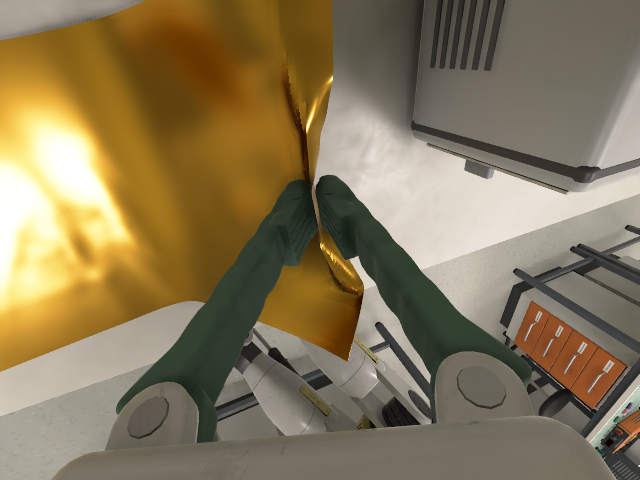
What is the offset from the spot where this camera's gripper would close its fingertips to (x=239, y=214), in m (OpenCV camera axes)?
(-0.056, 0.004, 0.041)

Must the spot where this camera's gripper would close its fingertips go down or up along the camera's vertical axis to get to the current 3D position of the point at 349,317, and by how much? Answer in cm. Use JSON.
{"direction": "down", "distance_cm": 7.3}

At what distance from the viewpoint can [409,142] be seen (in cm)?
31.6

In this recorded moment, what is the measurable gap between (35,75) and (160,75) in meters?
0.08

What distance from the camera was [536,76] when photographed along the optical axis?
0.588ft

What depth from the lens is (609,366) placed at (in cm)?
180.6

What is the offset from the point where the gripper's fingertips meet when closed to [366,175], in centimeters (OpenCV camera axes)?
(5.0, -4.5, 13.9)

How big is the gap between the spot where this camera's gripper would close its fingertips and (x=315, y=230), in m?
0.02

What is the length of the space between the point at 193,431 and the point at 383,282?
0.07m

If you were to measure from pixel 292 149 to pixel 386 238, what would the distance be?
0.08 m

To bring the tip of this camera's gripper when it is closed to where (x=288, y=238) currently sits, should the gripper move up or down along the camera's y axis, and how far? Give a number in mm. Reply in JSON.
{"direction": "down", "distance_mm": 21}

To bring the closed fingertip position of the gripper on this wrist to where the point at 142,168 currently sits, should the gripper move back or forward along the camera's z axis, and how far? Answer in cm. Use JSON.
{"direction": "forward", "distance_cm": 4.5}

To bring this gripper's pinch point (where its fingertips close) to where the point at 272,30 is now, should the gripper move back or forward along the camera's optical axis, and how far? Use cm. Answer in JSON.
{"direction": "back", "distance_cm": 4.9}

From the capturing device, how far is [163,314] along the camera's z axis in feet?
0.99

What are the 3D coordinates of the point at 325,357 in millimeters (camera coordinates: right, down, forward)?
(13, 269, 694)

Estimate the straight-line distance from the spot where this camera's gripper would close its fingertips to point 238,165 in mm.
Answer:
58

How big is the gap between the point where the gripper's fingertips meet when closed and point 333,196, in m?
0.03

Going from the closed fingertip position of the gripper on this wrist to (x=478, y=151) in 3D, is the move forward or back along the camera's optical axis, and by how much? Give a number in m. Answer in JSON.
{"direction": "forward", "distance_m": 0.055}

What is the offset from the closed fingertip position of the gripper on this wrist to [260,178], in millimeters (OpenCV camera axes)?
(-35, -16, 14)

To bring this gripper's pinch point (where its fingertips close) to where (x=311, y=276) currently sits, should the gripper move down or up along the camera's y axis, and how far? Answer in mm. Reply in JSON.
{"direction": "down", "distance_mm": 48}
